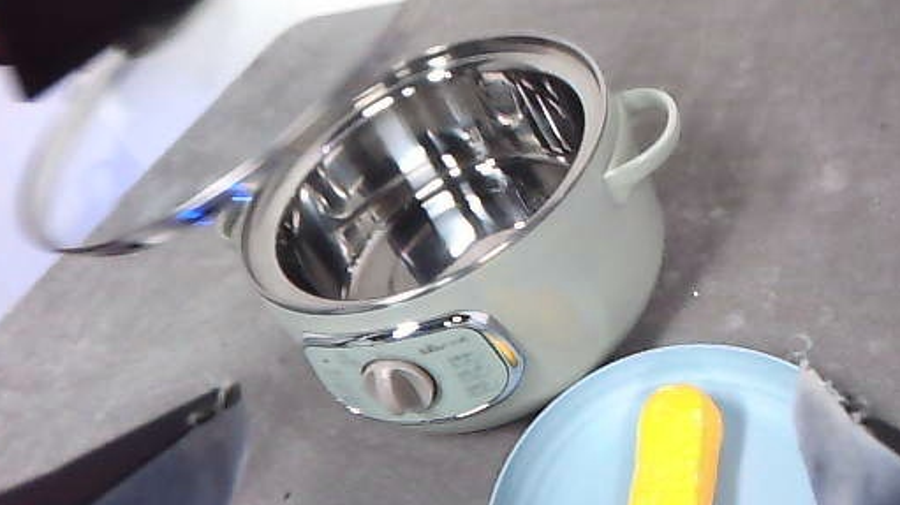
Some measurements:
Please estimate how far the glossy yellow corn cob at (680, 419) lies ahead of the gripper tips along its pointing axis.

217 mm

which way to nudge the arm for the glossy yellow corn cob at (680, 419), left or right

Right

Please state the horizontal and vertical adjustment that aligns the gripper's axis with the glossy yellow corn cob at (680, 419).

75 mm to the right, then 146 mm down

